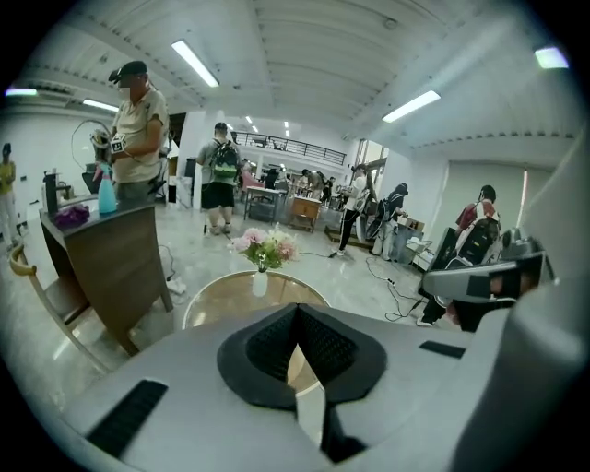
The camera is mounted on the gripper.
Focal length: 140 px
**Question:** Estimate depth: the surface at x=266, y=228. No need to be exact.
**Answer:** 2.83 meters

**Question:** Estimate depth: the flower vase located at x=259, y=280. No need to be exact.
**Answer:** 0.54 meters

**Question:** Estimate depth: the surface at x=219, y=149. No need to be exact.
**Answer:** 1.44 meters

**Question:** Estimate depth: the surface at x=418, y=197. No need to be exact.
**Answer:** 2.70 meters

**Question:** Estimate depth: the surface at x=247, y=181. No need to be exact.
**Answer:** 3.26 meters

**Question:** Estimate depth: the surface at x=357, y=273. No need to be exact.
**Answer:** 1.87 meters

